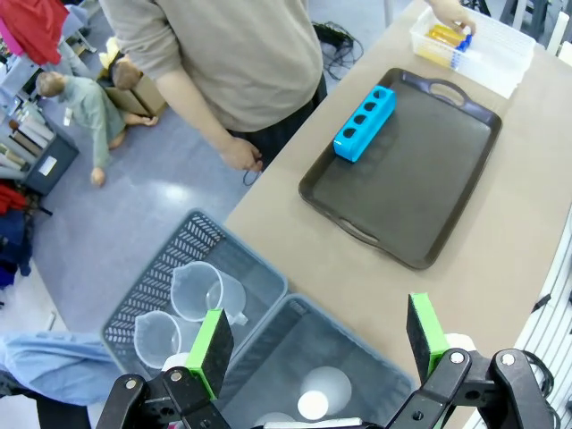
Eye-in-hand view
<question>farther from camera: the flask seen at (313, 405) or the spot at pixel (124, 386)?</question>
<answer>flask seen at (313, 405)</answer>
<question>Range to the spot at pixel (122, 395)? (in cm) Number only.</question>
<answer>8.1</answer>
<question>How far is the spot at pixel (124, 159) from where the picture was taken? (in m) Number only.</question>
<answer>2.130</answer>
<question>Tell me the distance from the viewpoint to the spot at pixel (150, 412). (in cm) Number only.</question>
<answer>8.4</answer>
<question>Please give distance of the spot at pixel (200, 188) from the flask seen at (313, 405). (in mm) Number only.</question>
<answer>1645</answer>
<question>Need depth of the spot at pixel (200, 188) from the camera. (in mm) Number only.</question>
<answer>1859</answer>
